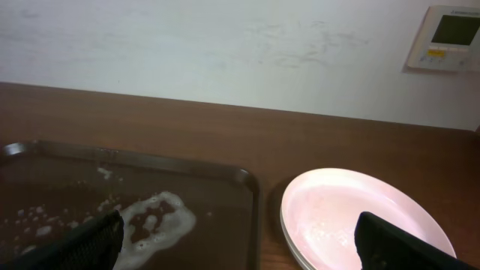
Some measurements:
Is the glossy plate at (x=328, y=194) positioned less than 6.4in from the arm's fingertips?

No

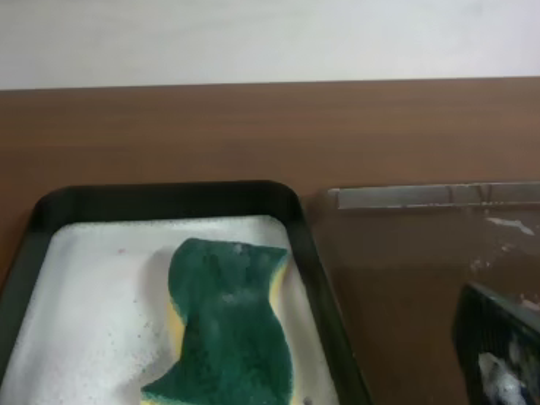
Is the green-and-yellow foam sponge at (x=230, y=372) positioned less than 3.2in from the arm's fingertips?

No

